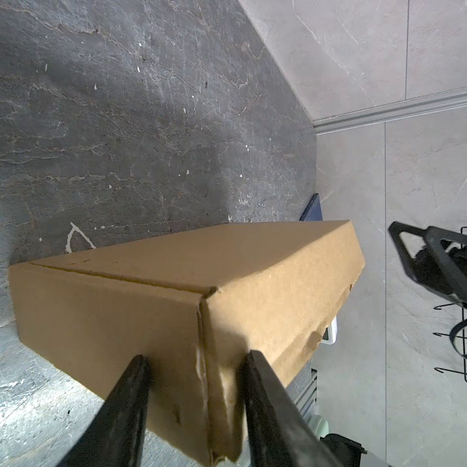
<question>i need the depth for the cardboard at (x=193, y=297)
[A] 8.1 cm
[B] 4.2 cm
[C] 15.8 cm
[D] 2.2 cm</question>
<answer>[A] 8.1 cm</answer>
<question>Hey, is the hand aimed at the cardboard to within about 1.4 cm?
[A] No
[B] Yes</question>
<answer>[A] No</answer>
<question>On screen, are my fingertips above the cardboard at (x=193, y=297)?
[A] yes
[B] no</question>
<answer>[B] no</answer>
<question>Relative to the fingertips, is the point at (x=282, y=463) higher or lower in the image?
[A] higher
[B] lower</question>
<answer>[B] lower</answer>
